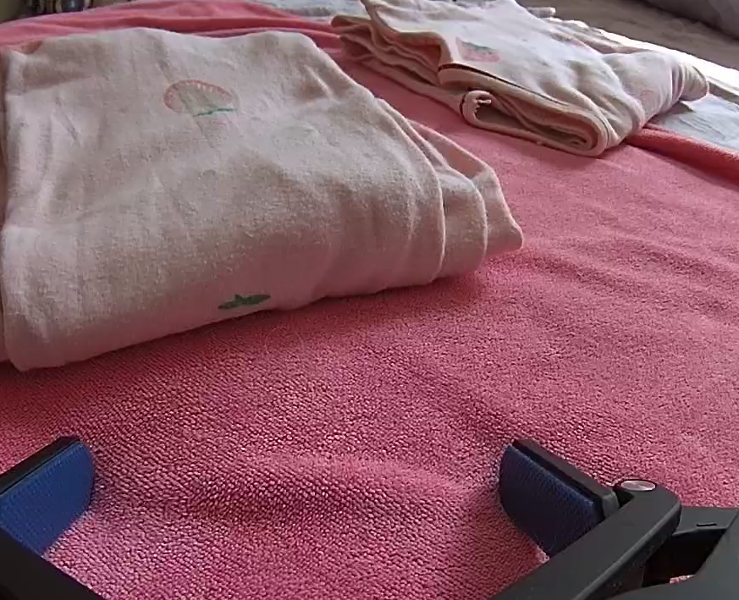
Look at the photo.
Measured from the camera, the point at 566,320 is 0.20 metres away.
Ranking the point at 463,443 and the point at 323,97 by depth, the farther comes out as the point at 323,97.
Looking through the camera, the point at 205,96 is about 0.24 metres away.
